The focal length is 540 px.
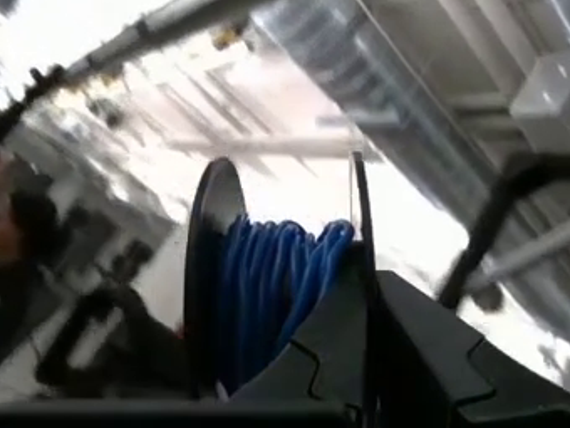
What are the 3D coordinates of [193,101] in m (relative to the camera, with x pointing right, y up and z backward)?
(-0.857, 1.062, -5.145)

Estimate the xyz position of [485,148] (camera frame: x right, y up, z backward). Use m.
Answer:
(1.245, 0.406, -3.302)

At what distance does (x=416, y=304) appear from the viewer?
0.08 m

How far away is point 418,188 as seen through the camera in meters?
3.33

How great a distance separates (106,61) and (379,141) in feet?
5.74

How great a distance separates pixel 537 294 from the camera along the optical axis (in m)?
3.69

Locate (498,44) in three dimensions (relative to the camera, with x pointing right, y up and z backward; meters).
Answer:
(0.967, 0.766, -2.382)

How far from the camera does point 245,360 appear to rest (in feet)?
0.37

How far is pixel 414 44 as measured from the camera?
2840 millimetres

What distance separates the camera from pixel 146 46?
9.360ft

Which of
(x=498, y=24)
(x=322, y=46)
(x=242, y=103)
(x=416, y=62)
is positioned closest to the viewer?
(x=498, y=24)

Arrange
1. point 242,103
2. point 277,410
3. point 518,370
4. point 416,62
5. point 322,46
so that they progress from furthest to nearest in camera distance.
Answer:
point 242,103
point 416,62
point 322,46
point 518,370
point 277,410

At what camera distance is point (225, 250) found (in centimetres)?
12.3

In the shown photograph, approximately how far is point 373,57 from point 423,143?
62.2 cm

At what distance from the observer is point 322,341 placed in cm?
7.3

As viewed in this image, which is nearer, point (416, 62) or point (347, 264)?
point (347, 264)

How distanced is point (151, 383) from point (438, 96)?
9.786 feet

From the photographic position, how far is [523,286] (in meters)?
3.65

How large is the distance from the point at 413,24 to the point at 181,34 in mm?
1159

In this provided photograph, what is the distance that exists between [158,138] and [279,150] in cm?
170.1

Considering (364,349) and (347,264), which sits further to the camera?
(347,264)

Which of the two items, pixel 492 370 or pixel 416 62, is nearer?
pixel 492 370

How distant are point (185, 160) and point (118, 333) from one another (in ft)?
19.14
